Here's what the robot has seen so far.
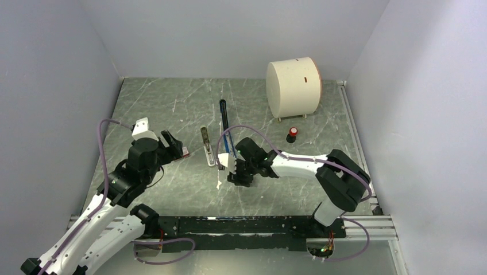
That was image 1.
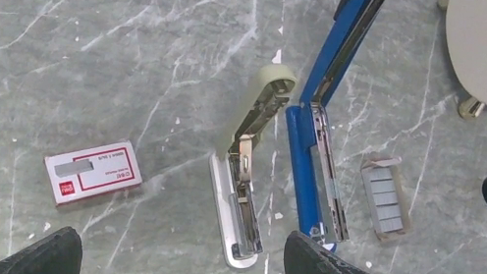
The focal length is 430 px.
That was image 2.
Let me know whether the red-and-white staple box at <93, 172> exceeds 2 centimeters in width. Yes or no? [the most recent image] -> yes
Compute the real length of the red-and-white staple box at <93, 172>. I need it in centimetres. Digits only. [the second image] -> 6.8
